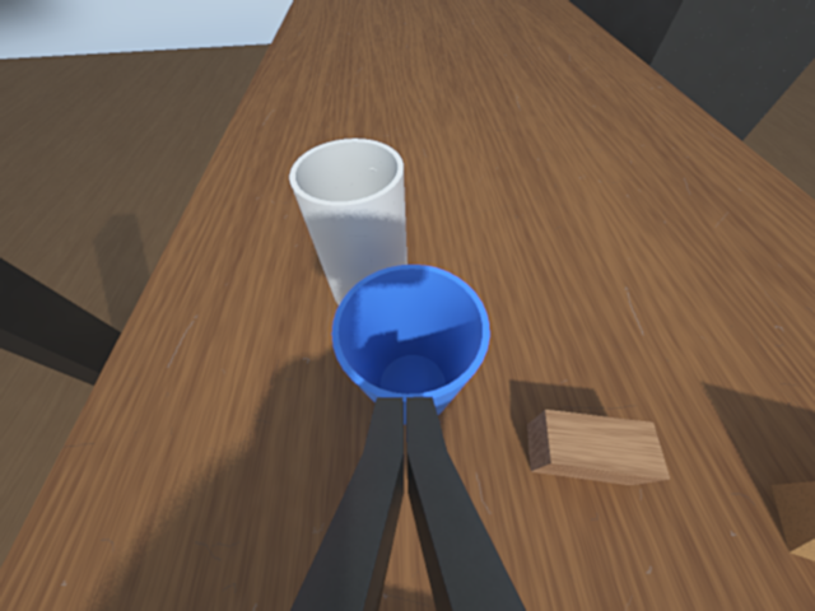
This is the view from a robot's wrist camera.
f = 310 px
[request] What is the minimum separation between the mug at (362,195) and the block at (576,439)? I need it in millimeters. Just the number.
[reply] 129
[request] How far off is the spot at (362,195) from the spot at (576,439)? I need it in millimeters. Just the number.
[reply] 207
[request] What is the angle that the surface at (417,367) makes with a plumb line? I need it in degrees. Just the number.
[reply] 90
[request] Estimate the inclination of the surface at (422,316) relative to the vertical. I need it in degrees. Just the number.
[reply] 8
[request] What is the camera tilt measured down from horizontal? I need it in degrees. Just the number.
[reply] 56
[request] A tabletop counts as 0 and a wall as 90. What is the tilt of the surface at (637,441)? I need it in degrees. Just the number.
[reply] 0
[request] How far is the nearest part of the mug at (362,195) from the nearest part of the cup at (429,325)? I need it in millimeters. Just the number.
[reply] 29
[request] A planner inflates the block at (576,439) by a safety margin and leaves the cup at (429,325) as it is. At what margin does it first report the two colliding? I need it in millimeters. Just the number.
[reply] 48
